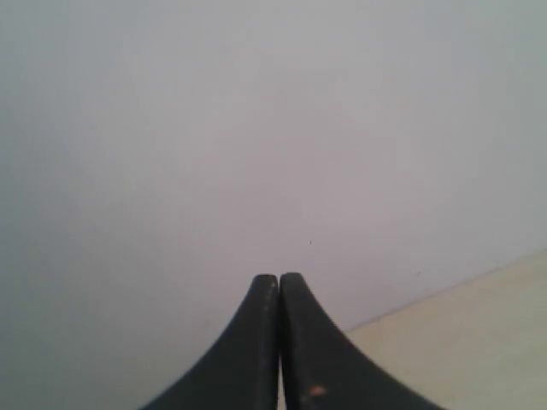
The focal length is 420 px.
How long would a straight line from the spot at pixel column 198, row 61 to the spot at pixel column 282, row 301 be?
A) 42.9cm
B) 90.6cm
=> A
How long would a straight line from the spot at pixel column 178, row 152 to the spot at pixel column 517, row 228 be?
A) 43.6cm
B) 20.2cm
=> A
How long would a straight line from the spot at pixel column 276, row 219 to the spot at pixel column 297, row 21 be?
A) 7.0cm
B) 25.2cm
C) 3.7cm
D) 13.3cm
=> B
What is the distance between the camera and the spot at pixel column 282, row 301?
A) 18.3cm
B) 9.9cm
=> B
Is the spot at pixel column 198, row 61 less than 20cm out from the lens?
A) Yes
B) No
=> B
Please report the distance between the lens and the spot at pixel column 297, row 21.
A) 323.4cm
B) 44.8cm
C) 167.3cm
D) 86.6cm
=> B
